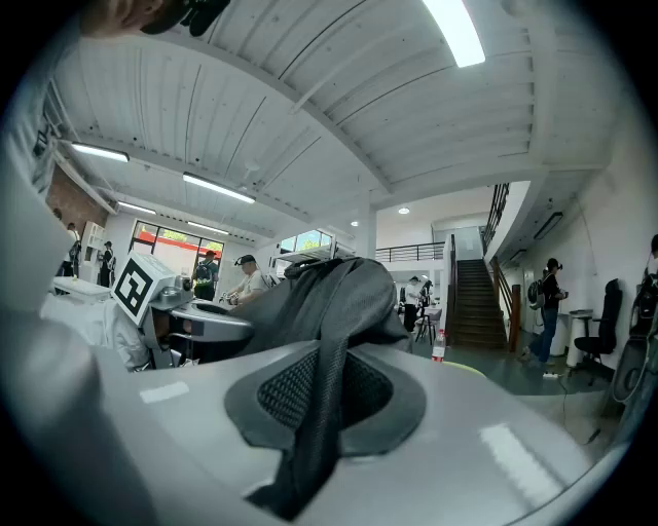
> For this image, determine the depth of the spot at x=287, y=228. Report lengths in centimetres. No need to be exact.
The spot at x=287, y=228 sits about 399 centimetres away.
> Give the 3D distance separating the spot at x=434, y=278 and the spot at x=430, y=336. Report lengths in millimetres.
About 4058 millimetres, straight-line.
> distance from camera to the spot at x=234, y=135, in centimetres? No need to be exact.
Depth: 133 centimetres.
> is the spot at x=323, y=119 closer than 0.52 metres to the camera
No.
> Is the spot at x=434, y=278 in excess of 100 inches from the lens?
Yes.
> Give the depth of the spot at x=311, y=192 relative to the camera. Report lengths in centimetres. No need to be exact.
Around 251 centimetres.
